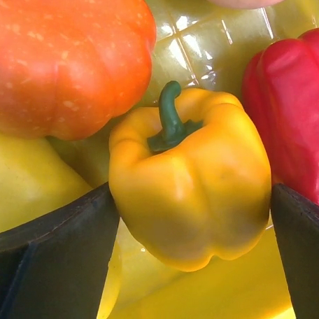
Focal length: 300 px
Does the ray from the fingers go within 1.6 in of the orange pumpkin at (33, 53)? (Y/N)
N
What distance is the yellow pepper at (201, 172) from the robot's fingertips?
about 1.5 in
